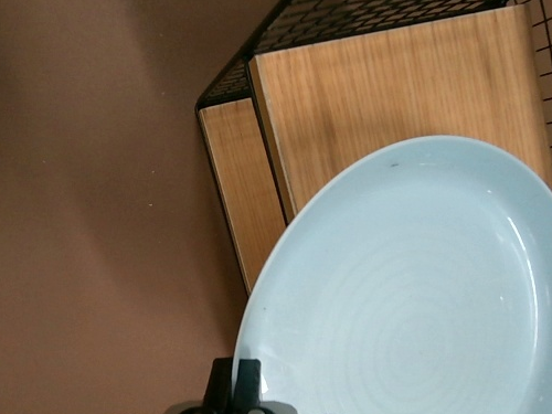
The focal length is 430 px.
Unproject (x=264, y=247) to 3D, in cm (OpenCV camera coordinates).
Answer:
(-0.9, 3.2, 33.3)

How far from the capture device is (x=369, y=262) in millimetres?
173

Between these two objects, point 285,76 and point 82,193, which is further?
point 82,193

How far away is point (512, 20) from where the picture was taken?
223mm

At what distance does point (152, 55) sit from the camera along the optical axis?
322 mm

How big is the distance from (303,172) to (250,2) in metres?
0.216

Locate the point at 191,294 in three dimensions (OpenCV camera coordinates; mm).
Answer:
(-67, 69, 333)

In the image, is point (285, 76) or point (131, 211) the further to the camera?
point (131, 211)

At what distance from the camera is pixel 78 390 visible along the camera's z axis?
1.012 ft

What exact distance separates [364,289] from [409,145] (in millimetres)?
59

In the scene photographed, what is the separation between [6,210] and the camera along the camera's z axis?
0.292 metres

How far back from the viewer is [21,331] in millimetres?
295

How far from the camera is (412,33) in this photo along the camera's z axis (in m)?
0.205

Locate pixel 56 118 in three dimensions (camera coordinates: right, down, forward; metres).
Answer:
(-0.157, -0.063, 0.302)

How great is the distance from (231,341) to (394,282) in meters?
0.203

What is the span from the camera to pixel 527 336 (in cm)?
20.5

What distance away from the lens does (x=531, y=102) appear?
0.228 meters

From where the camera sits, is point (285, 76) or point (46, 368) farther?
point (46, 368)

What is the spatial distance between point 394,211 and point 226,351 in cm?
22.4

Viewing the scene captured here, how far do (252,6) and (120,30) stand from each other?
0.104m

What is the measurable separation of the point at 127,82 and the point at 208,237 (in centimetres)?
13.1
